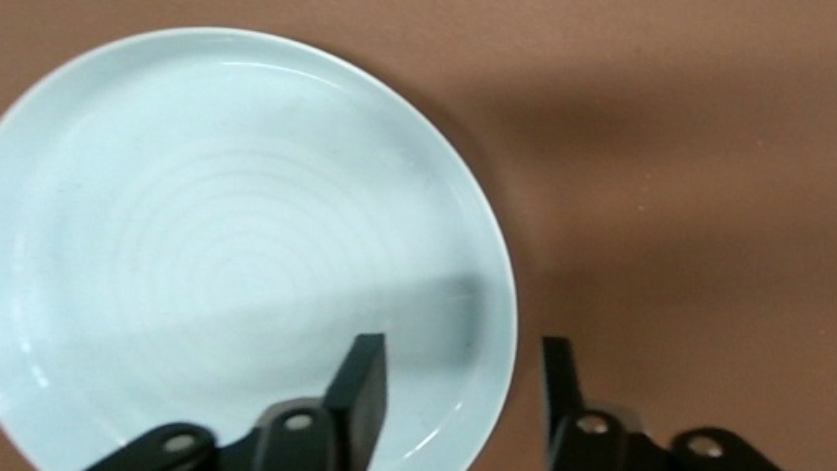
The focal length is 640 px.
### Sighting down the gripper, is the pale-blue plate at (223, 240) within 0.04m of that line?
No.

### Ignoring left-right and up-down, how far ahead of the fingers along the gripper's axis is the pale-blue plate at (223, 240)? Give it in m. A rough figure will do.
About 0.06m, forward only.

